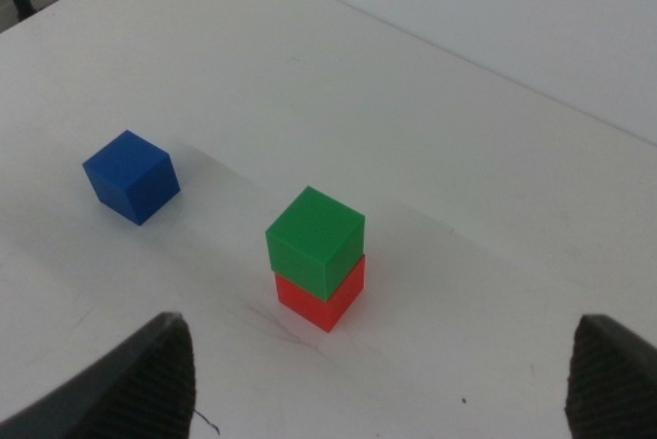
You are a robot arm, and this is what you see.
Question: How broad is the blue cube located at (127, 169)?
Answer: For the blue cube located at (127, 169), the width is 73 mm.

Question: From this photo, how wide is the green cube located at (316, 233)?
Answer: The green cube located at (316, 233) is roughly 64 mm across.

